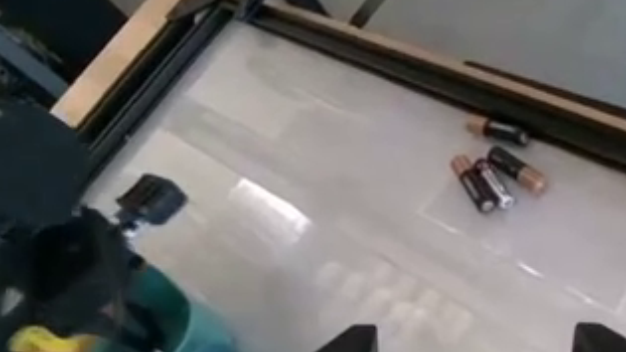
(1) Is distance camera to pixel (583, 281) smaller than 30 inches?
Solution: Yes
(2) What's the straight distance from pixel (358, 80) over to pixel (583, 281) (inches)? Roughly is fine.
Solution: 11 inches
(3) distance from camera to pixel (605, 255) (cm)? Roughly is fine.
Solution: 37 centimetres
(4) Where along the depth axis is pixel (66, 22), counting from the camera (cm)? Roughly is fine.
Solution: 231 centimetres
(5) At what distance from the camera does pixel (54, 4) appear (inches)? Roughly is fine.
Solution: 90 inches
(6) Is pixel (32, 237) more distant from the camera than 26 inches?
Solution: No
